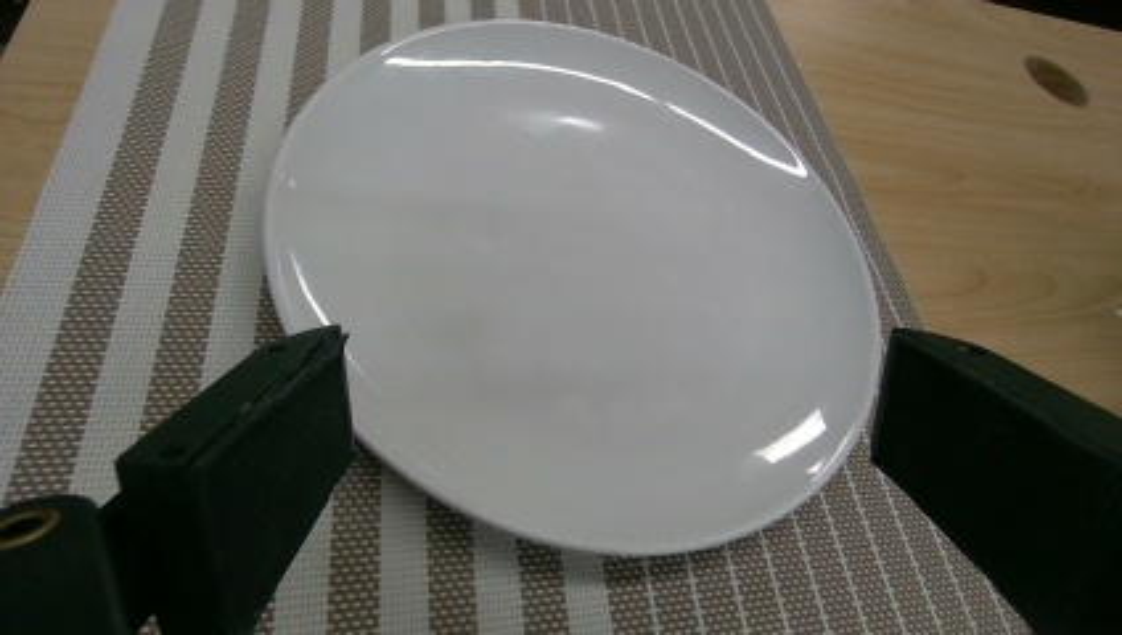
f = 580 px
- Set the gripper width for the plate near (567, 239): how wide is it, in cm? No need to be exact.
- It's about 19 centimeters across.
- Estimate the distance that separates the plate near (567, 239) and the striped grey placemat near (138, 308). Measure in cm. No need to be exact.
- roughly 13 centimeters
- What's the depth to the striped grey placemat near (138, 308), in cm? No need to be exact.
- I'd say 15 centimeters.
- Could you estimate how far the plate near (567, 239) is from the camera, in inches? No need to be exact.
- Estimated at 8 inches.
